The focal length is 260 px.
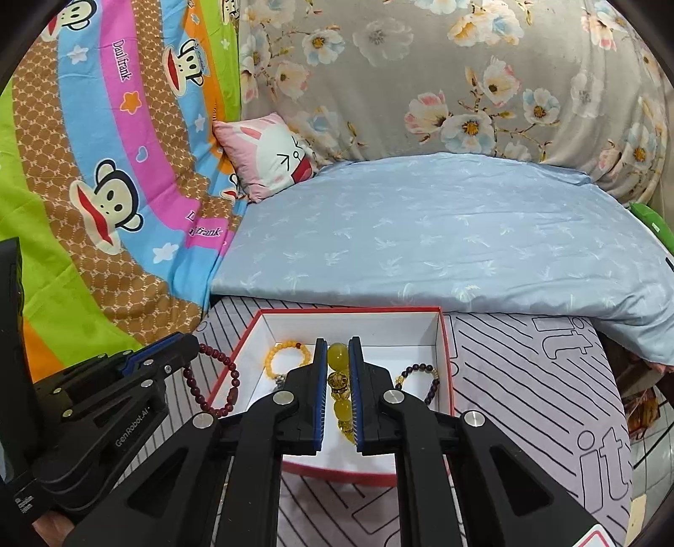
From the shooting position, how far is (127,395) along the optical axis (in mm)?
79

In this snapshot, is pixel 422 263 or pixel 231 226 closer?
pixel 422 263

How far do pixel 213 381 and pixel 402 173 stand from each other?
83.6cm

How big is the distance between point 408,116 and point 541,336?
0.898 metres

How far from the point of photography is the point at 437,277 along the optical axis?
0.362 m

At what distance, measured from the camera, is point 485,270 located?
354mm

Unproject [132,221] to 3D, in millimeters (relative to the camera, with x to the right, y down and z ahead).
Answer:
(-448, -134, 429)

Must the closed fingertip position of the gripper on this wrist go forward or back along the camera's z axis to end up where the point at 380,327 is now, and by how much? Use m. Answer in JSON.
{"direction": "forward", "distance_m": 0.177}

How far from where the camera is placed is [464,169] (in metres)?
0.781

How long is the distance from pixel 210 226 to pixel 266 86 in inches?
28.79

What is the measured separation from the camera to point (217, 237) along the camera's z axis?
561mm

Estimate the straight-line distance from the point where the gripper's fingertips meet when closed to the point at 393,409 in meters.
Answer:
0.061

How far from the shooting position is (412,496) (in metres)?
0.040

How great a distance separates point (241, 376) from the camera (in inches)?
10.91

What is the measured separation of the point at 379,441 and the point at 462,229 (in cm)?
49.1

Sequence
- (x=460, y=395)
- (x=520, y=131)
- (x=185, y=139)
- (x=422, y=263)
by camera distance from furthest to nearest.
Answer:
(x=520, y=131) > (x=185, y=139) > (x=422, y=263) > (x=460, y=395)

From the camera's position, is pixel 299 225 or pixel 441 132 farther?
pixel 441 132

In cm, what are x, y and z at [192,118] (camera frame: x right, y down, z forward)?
(-43.3, -49.1, 57.3)

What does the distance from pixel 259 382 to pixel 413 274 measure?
266 mm

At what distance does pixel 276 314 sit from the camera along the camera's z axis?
1.075 ft

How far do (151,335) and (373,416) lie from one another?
49.3cm

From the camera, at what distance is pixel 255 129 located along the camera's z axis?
2.609ft

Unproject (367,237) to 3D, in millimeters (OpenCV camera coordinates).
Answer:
(58, -89, 499)

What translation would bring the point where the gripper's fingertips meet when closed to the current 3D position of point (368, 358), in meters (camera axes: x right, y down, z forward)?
(0.036, 0.057, 0.184)

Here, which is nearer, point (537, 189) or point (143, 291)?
point (143, 291)

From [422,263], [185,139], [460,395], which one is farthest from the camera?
[185,139]

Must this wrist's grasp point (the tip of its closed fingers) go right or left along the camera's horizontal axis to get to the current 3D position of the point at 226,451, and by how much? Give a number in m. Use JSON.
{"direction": "left", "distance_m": 0.034}
